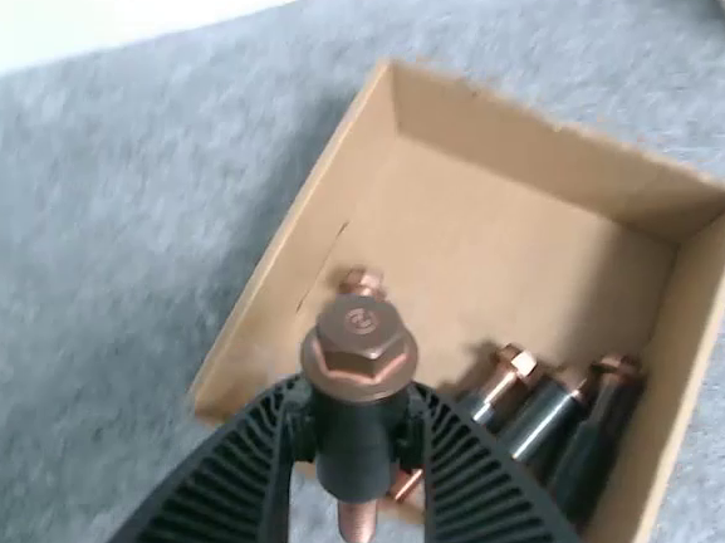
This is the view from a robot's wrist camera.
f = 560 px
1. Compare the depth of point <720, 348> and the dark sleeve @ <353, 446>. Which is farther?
point <720, 348>
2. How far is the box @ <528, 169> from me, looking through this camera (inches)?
approximately 10.0 in
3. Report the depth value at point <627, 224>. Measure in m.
approximately 0.252 m
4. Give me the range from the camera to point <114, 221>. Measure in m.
approximately 0.283 m
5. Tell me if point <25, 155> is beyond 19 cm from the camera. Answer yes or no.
yes
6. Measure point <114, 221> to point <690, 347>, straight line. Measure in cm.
approximately 25.6 cm
